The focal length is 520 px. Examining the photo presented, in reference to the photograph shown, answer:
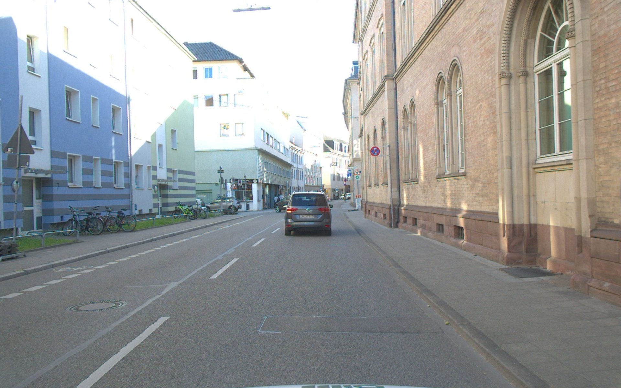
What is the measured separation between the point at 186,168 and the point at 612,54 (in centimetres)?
3594

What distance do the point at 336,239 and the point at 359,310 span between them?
1090 cm

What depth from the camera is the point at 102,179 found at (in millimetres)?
25308

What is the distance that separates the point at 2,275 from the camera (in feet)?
36.1

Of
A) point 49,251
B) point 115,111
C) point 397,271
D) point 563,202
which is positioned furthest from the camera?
point 115,111

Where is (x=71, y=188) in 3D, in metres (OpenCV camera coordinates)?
(-10.37, -0.12, 22.19)

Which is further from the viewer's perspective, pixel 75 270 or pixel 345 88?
pixel 345 88

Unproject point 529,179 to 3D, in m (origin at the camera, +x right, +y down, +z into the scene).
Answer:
(3.95, -0.21, 9.67)

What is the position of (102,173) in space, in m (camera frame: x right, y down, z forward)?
(-10.34, -0.81, 25.29)

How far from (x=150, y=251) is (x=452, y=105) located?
31.2 feet

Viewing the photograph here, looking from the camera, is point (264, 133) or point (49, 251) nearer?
point (49, 251)

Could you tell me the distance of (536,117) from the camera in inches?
380

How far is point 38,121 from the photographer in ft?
66.9

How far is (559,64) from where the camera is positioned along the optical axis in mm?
8837

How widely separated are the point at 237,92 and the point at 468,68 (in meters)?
46.1

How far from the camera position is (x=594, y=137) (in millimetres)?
6896

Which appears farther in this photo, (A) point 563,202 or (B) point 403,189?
(B) point 403,189

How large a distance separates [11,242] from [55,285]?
24.5ft

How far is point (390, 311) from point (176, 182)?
3276 centimetres

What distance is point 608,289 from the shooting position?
21.3 feet

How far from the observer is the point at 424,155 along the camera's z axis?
17.0 meters

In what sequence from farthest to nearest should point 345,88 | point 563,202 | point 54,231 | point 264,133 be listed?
point 264,133 > point 345,88 > point 54,231 > point 563,202

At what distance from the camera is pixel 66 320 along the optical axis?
6479 millimetres
